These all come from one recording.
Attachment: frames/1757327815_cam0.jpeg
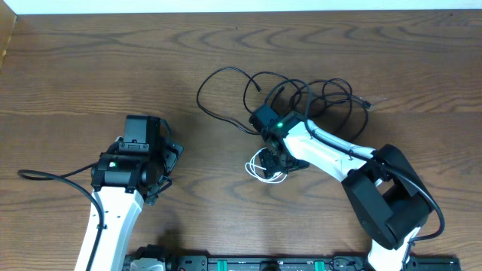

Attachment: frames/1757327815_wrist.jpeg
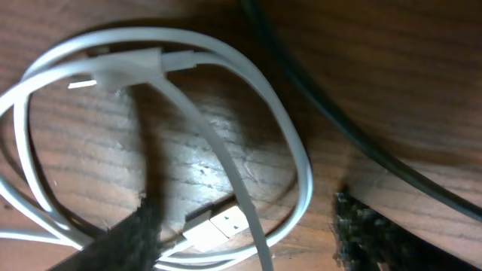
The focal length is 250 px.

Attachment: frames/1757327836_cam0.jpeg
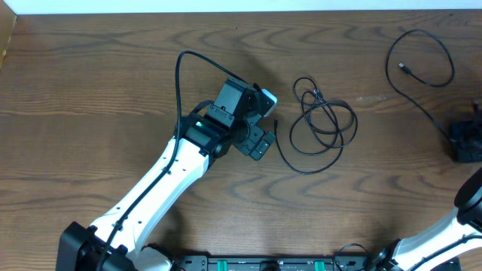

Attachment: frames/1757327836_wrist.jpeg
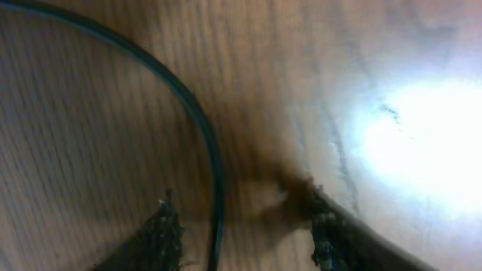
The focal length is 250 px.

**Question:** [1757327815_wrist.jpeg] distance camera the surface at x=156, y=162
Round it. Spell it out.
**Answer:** Nine centimetres

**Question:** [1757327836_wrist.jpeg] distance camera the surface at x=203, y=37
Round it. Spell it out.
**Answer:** Nine centimetres

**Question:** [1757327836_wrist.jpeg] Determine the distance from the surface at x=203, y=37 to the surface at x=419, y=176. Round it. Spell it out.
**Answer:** Nine centimetres

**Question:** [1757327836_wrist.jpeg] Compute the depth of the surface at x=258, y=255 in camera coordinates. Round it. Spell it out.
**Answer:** Eleven centimetres

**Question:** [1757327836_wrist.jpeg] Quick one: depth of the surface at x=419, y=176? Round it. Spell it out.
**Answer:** Nine centimetres

